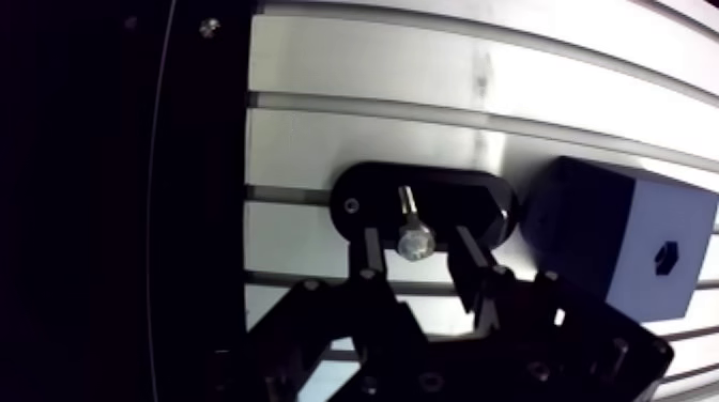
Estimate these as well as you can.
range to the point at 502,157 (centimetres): 21.6
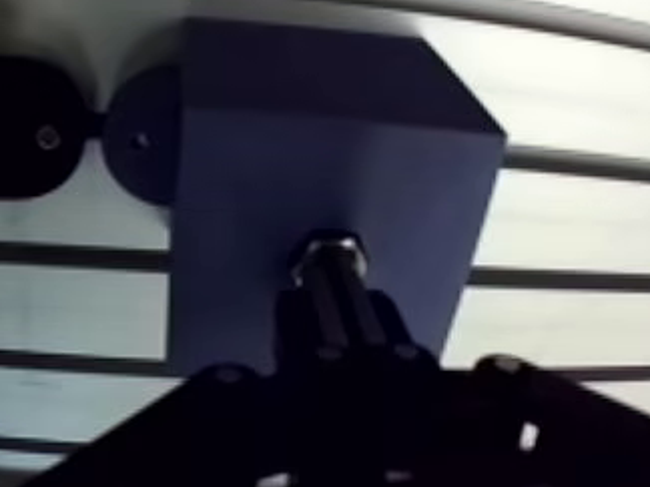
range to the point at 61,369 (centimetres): 28.2
